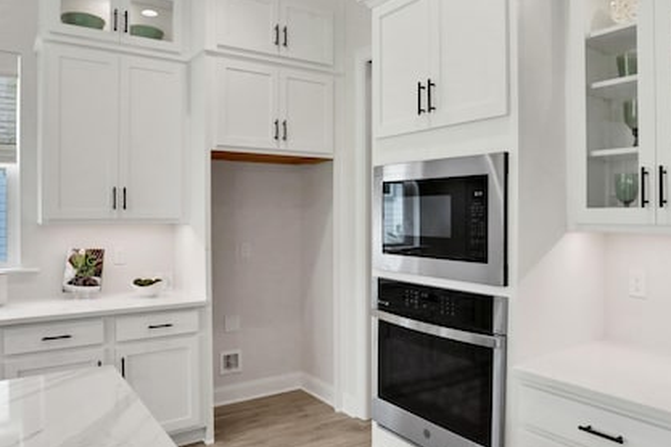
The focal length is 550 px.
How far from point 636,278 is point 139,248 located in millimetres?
2956

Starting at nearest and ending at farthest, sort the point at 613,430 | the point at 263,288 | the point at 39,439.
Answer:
the point at 39,439 → the point at 613,430 → the point at 263,288

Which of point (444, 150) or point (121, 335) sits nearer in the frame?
point (444, 150)

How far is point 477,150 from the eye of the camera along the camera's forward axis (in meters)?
2.12

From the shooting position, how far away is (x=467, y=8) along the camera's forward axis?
2.13 metres

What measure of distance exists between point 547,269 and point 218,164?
261 cm

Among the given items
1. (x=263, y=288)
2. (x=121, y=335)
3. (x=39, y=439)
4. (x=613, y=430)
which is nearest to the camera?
(x=39, y=439)

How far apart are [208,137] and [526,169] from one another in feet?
6.67

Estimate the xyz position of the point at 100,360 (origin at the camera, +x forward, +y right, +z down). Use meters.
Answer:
(3.14, -1.29, 0.76)

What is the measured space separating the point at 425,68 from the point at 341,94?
61.5 inches

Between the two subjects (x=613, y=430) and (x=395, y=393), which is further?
(x=395, y=393)

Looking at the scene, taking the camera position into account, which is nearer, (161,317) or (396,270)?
(396,270)

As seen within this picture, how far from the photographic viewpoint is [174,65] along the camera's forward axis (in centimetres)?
351

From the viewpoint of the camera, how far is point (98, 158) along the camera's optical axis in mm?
3285

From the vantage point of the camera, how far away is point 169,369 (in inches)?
131

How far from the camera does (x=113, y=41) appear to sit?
3.29 m

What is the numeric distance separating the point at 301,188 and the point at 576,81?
2.60 meters

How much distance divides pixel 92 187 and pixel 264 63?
1.28 m

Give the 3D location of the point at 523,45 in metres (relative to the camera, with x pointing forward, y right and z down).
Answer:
(1.96, 0.68, -0.65)

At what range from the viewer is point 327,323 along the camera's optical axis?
409 cm

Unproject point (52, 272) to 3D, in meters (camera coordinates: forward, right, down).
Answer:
(3.46, -1.72, 0.30)

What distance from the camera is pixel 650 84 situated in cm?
184

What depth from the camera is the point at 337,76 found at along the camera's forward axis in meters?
3.83
